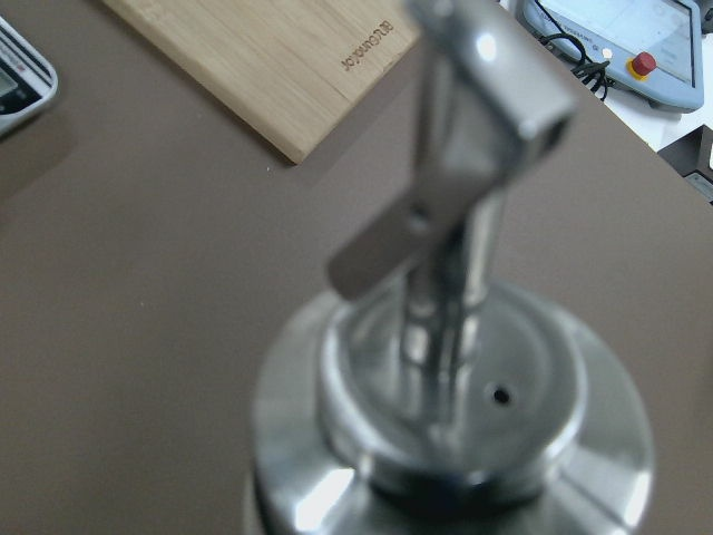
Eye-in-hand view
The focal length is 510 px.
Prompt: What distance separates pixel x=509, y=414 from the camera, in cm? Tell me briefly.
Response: Maybe 11.5 cm.

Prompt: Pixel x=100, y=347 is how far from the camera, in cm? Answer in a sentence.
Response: It's about 29.7 cm away.

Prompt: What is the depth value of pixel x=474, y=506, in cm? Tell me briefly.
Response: Maybe 10.6 cm.

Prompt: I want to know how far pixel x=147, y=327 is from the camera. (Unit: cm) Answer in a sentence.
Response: I'd estimate 30.9 cm.

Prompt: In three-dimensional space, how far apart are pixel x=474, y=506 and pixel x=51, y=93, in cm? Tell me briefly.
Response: Roughly 33.1 cm in a straight line.

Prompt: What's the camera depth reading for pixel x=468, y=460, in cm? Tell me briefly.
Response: Looks like 10.6 cm.

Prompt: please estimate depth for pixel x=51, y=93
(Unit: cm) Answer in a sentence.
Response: Its depth is about 31.1 cm.

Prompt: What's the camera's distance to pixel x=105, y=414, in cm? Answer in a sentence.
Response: Its depth is about 28.7 cm.

